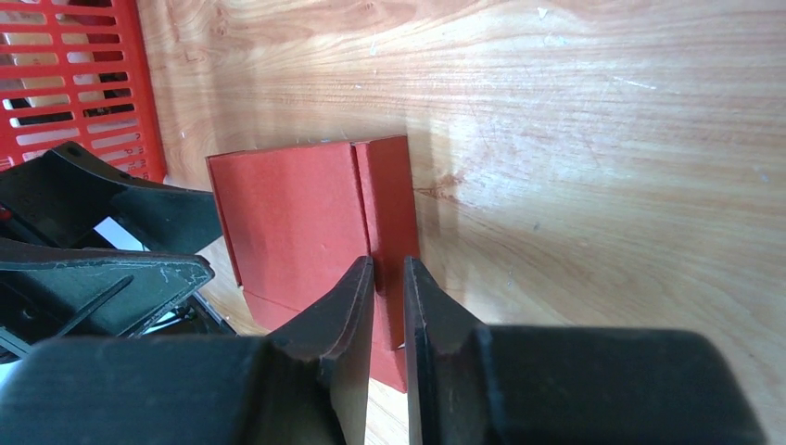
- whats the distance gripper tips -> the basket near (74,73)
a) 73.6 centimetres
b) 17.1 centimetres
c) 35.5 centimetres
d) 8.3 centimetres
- c)
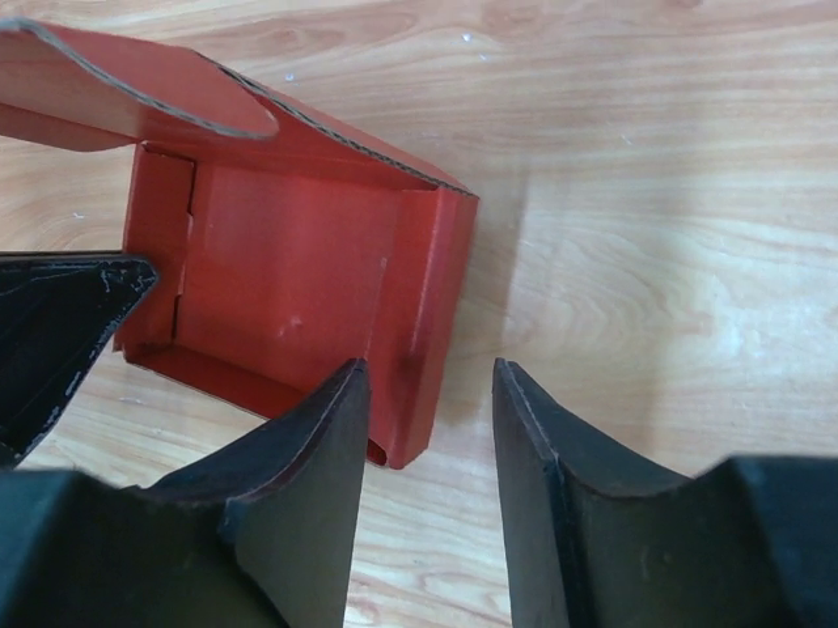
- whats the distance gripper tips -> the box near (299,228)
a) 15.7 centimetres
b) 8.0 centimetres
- b)
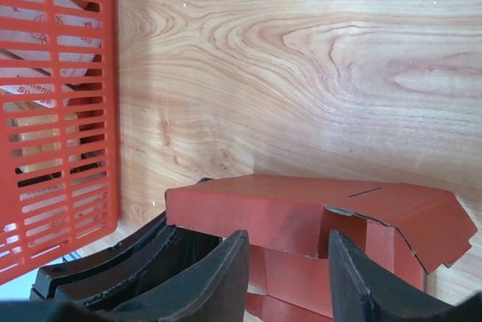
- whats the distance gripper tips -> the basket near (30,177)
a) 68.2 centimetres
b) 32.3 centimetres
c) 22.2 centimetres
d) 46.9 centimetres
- b)
